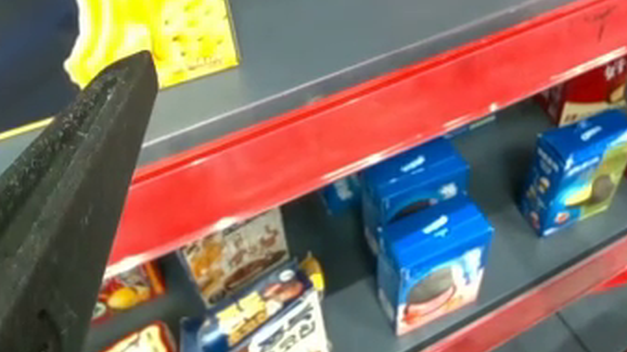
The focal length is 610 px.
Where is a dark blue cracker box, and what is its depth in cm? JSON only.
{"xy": [431, 258], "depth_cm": 52.1}
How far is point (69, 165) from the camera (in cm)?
9.3
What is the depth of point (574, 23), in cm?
33.1
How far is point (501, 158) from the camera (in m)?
0.734
